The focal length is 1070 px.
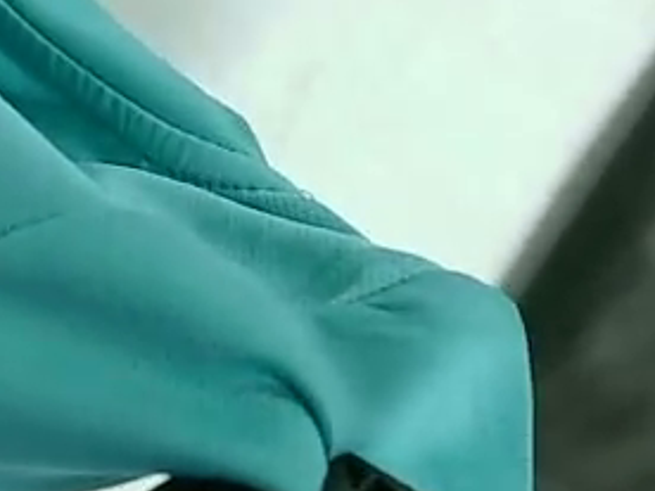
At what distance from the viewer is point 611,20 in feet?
0.886

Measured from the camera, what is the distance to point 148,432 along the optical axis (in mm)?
129

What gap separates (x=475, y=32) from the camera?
0.265m

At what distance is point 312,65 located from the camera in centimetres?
25.9

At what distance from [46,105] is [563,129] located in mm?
126

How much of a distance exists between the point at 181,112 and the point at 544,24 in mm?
102

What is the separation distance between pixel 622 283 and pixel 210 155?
106 millimetres

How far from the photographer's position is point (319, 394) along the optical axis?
13.6 cm

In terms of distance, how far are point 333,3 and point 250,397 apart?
14.8 cm

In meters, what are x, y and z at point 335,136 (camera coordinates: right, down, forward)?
(0.002, -0.026, 0.261)

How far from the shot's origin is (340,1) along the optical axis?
25.9cm

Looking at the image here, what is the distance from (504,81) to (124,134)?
0.331ft

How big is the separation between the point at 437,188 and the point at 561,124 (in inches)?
1.39

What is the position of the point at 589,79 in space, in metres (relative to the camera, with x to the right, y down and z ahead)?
(0.066, -0.041, 0.270)

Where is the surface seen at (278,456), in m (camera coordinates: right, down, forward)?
(-0.006, 0.025, 0.127)

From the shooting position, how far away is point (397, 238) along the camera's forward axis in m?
0.265

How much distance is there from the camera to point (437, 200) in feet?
0.871

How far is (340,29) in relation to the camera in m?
0.260

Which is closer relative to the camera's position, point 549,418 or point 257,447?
point 257,447
